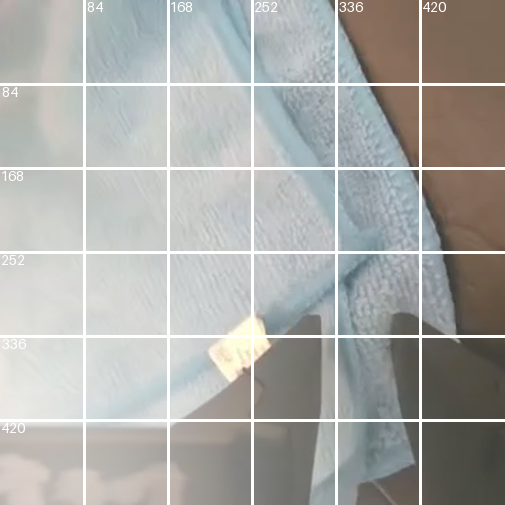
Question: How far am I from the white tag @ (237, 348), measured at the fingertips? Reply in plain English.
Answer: From the end effector fingertips to the white tag @ (237, 348) it is 4 centimetres.

